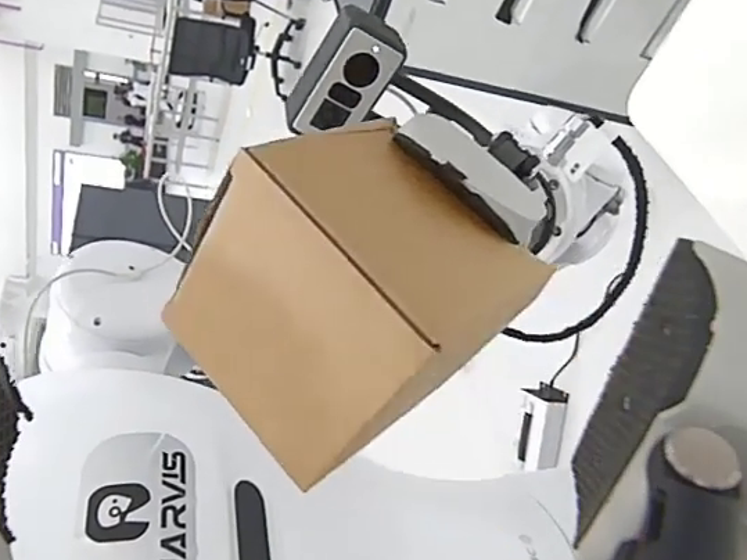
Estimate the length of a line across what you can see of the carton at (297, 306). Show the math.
Physical size ≈ 10.0 cm
Endpoints: (214, 379), (441, 182)
Size in the image = √((441 − 214)² + (379 − 182)²) = 301 px
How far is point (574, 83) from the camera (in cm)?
118.8
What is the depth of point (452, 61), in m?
1.100
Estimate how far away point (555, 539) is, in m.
0.499
